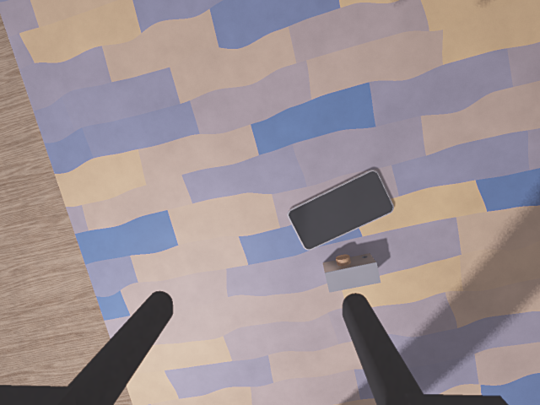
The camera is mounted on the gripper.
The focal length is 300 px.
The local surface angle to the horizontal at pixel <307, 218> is 0 deg.
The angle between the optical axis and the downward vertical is 10 deg.
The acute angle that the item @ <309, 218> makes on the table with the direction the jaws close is 27 deg.
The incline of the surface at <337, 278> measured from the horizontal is 0 deg.
